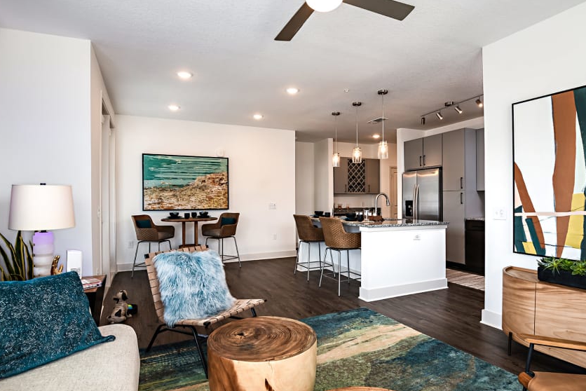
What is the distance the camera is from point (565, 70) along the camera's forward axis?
9.03 feet

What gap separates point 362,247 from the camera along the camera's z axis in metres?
4.18

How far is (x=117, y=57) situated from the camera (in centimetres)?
363

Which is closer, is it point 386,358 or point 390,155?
point 386,358

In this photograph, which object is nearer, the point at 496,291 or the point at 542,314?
the point at 542,314

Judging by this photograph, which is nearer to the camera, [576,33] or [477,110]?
[576,33]

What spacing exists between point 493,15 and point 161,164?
17.6 ft

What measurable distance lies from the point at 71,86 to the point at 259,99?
8.39 feet

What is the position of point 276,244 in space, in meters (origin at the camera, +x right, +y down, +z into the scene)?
(-0.35, 1.05, 7.37)

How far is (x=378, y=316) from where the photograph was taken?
3476mm

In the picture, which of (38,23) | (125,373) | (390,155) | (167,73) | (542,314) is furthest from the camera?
(390,155)

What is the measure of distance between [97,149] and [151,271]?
1643mm

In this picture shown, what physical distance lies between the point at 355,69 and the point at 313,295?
8.96 feet

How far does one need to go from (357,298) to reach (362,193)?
17.0 ft

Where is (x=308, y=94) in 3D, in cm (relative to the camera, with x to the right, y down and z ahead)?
(21, -142, 495)

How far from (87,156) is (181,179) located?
130 inches

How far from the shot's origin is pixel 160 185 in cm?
631

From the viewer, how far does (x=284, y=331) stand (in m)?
1.95

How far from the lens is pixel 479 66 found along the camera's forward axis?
152 inches

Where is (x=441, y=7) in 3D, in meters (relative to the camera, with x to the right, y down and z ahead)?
(1.13, -1.43, 2.66)

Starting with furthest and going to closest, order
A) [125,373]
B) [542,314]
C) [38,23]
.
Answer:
[38,23] > [542,314] > [125,373]

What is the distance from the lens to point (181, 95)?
4993 mm

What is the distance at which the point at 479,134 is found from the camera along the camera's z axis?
590 cm
